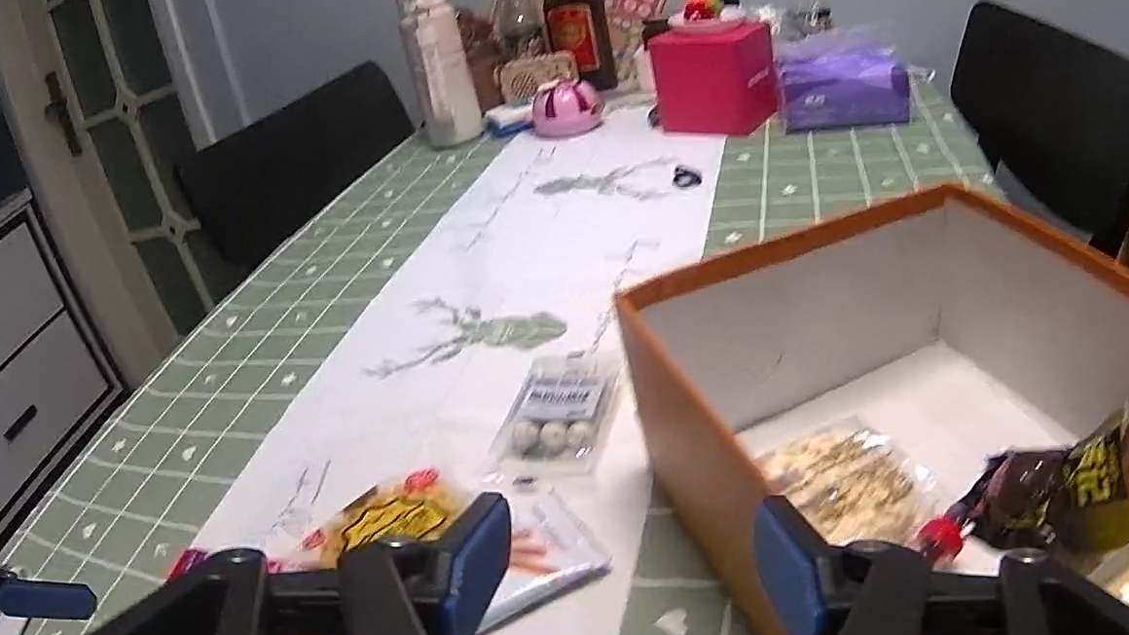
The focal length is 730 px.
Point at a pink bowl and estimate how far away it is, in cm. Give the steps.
Position in the image: (567, 108)
Opposite edges: (532, 109), (601, 109)
Size in pixels = 601 - 532 = 69 px
Real size ≈ 8.9 cm
Depth = focal length × real size / size in pixels = 730 × 8.9 / 69 = 94.2 cm
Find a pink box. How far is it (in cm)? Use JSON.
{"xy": [713, 77], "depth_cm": 79.2}
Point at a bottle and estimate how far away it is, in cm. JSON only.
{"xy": [573, 11], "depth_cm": 103.1}
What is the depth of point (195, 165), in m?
0.789
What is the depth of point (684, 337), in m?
0.367
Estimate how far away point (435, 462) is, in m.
0.437
